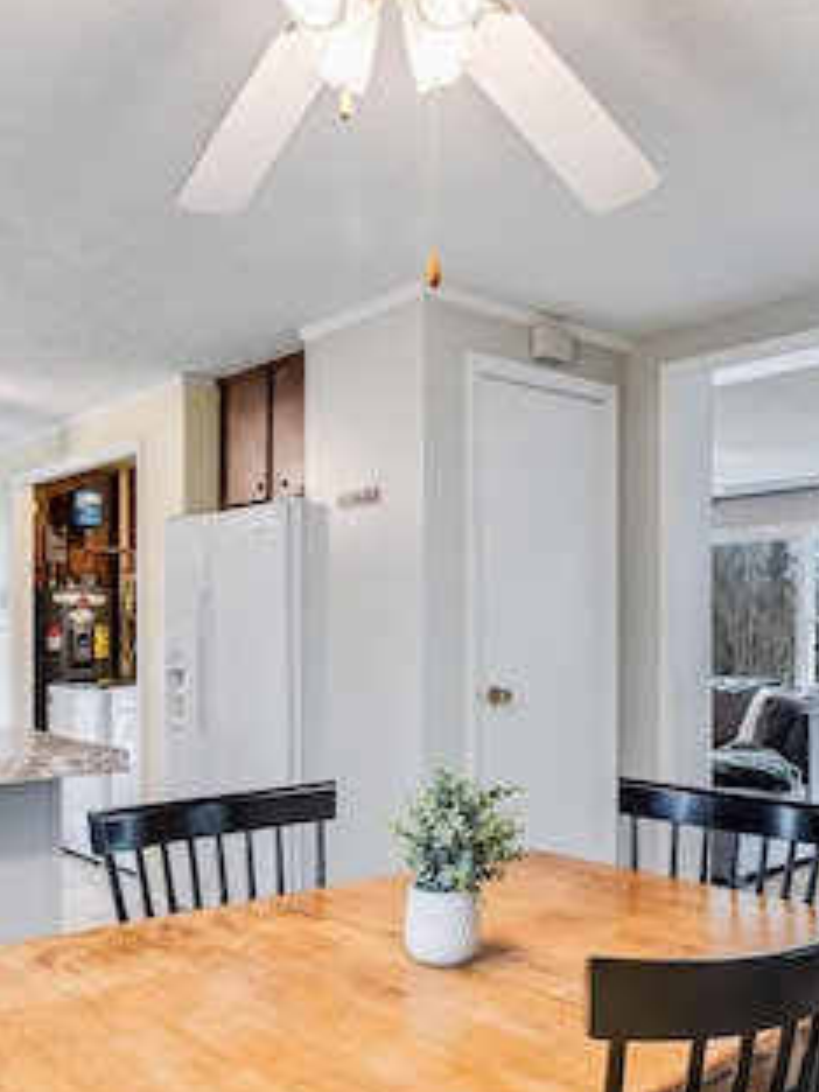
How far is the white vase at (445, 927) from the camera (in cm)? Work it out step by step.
Edges: (441, 890), (441, 968)
True size ≈ 10.6 cm
Size in the image = 968 - 890 = 78 px
Focal length ≈ 1040 px
Distance from the camera = focal length · true size / size in the image = 1040 · 10.6 / 78 = 141.3 cm
